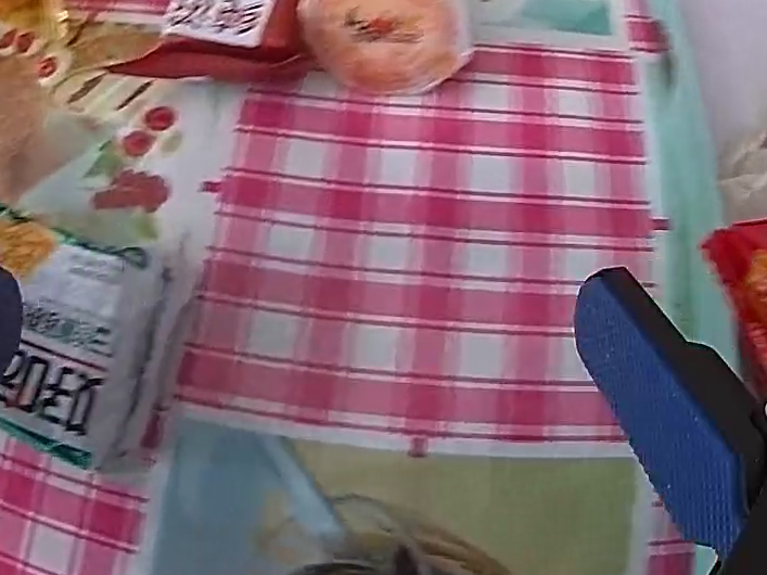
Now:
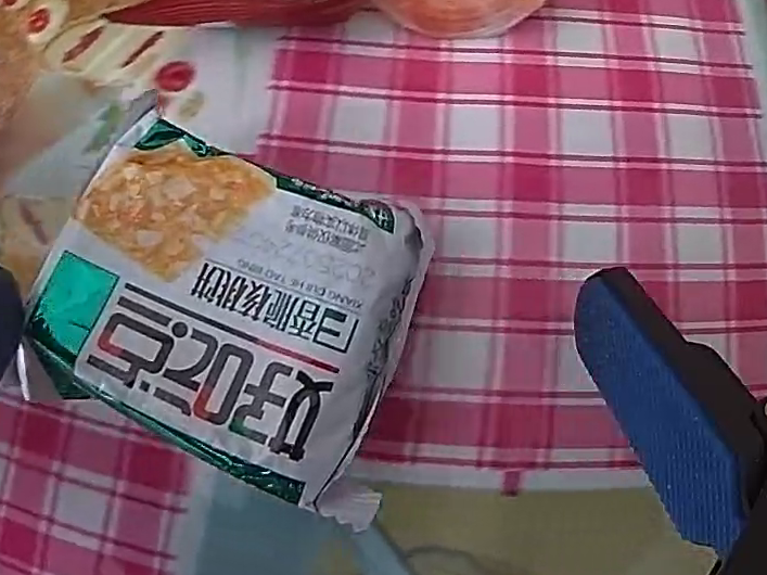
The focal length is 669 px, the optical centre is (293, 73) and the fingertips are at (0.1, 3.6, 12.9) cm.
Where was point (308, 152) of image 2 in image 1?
[264, 182]
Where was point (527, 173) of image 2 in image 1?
[438, 204]
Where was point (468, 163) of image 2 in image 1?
[391, 195]
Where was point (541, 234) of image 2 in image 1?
[448, 253]
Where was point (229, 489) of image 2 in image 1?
[189, 446]
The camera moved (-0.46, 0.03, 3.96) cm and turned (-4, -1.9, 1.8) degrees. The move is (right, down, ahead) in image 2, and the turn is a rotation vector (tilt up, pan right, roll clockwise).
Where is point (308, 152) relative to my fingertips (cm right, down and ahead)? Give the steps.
Same point in image 1: (264, 182)
Lens distortion: small
With the camera's turn undone = (264, 182) rotated by (4, 1.9, -1.8) degrees = (289, 135)
Disparity in x = 289 − 308 = -19 px
Pixels from centre = 289 − 293 = -4 px
Depth = (focal length × move right − pixels from centre × move ahead) / disparity = (669 × (-0.46) − (-4) × 3.96) / (-19) = (-307.74 − (-15.84)) / (-19) = -291.9 / (-19) = 15.4 cm
Right of the camera = (x − centre x) × depth / focal length = (308 − 293) × 15.4 / 669 = 0.3 cm
Down from the camera = (y − centre y) × depth / focal length = (152 − 73) × 15.4 / 669 = 1.8 cm
Offset = (right, down, depth) − fingertips = (0.3, 1.8, 15.4) − (0.1, 3.6, 12.9) = (0.2, -1.8, 2.5) cm
If I closed now, would that point be between the fingertips? no
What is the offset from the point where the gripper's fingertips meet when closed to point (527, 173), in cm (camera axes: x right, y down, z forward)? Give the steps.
Same point in image 1: (438, 204)
Lens distortion: too large to triangulate
Depth ≈ 13.9 cm
Right of the camera ≈ 5.1 cm
Down from the camera ≈ 2.2 cm
Offset = (right, down, depth) − fingertips = (5.1, 2.2, 13.9) − (0.1, 3.6, 12.9) = (5.0, -1.4, 1.0) cm
If I closed now, would that point be between the fingertips? no
